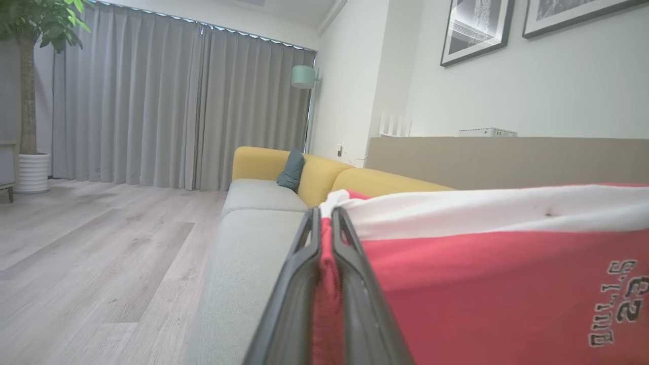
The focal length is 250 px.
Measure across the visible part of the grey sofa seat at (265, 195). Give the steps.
Real size ≈ 53.9 cm
Edge pixels: (226, 197), (296, 194)
Size in pixels = √((296 − 226)² + (197 − 194)²) = 70 px
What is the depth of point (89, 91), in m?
2.749
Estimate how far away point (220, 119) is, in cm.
324.0
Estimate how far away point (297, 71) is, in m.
2.863
